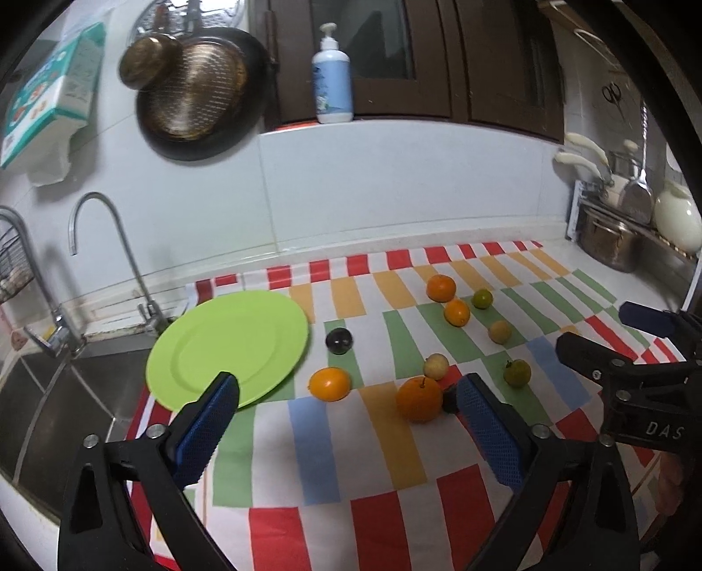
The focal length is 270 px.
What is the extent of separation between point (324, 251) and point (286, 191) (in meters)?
0.122

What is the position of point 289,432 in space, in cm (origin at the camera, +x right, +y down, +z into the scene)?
(-5.3, 12.1, 21.9)

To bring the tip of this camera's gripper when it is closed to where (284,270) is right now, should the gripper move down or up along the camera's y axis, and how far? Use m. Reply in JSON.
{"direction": "up", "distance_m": 0.082}

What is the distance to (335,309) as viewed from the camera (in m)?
0.375

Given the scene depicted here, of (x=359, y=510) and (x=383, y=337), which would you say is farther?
(x=383, y=337)

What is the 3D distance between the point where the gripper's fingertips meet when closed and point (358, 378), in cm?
14.6

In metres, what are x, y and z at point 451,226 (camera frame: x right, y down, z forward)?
(0.201, -0.140, 0.486)

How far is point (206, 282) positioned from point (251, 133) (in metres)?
0.263

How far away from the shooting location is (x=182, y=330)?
335 mm

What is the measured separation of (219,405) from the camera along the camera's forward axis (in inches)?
3.39

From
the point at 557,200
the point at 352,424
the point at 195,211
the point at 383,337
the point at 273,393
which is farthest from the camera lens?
the point at 557,200

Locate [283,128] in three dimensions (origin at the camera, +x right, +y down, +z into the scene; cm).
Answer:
(-10.4, -27.6, 36.6)

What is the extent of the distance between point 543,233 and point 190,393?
75.5 cm

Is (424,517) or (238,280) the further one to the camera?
(238,280)

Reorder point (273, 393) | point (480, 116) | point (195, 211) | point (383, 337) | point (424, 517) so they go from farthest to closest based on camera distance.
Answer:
point (480, 116) → point (195, 211) → point (383, 337) → point (273, 393) → point (424, 517)

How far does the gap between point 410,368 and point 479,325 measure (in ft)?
0.390

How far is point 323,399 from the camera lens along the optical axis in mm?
237

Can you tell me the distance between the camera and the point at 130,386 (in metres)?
0.285

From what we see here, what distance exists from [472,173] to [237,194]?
427 millimetres

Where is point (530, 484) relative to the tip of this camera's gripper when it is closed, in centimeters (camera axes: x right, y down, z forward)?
(4.6, 1.1, -8.7)

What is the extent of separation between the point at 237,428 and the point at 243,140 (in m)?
0.391

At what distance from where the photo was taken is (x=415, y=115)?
0.424 m

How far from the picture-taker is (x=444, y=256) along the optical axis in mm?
475

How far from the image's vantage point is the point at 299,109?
0.386 meters

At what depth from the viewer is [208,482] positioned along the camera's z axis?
17.0 cm

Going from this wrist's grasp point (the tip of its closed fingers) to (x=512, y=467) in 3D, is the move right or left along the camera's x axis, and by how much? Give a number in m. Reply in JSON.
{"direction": "right", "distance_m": 0.049}

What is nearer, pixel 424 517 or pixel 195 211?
pixel 424 517
